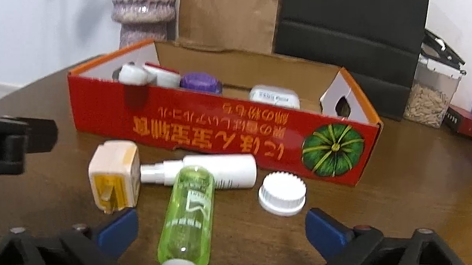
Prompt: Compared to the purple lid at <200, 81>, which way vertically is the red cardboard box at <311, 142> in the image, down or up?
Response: down

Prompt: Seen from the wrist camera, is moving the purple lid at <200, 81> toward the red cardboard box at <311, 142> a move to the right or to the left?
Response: right

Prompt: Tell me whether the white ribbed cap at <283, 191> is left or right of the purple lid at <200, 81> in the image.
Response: right

